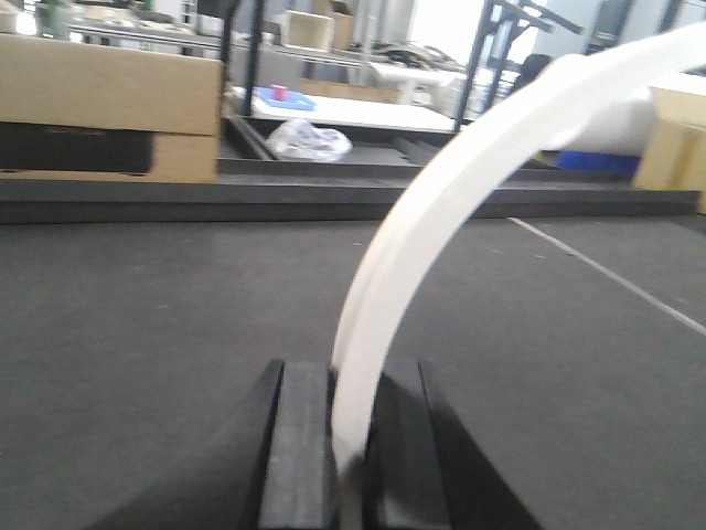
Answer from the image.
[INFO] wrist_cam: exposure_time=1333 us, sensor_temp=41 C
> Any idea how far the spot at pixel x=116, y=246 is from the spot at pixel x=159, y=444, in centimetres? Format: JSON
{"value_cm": 45.5}
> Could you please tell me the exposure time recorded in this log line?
1333 us
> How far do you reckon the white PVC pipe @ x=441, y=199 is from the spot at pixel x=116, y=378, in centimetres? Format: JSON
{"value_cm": 59.6}
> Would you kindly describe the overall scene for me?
A curved white tube rises from between dark gripper fingers over a wide, dark grey surface. Behind it are cardboard boxes, a crumpled plastic bag and assorted items around dark metal posts. The background is bright and somewhat cluttered, like a workspace.
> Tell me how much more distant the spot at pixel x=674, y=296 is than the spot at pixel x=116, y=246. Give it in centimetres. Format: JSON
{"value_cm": 15.7}
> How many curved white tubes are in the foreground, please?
Just one.
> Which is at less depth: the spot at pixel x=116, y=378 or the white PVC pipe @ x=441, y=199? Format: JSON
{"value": "white PVC pipe @ x=441, y=199"}
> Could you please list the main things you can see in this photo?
I can see a curved white tube, dark gripper fingers, a dark grey surface, cardboard boxes, a crumpled clear plastic bag and some dark metal posts.
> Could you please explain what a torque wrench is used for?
A torque wrench is used to tighten nuts and bolts to a specific torque.
